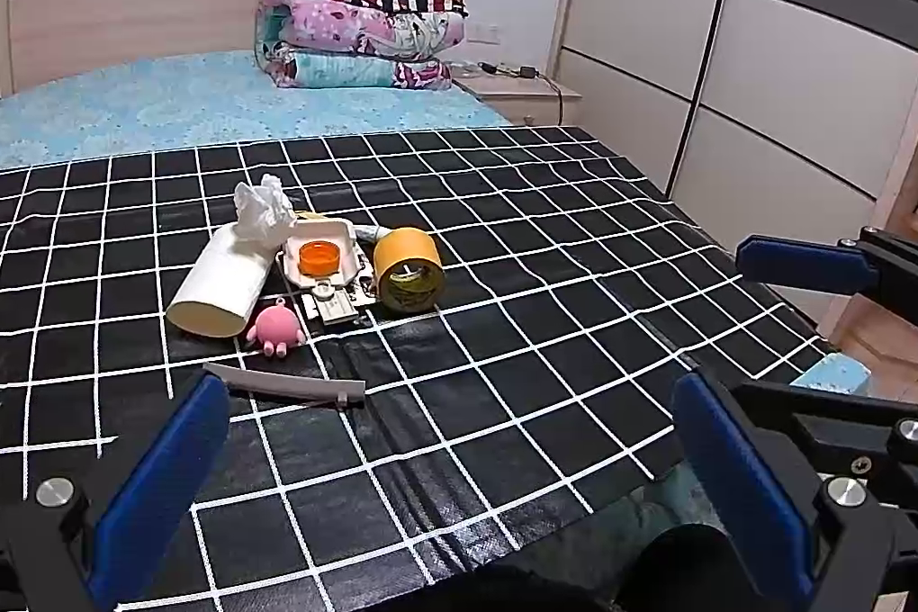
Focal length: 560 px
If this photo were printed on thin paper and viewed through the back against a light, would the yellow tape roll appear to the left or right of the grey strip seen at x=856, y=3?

right

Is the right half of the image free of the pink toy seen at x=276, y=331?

yes

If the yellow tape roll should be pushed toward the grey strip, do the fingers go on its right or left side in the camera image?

left

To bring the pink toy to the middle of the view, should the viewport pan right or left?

left

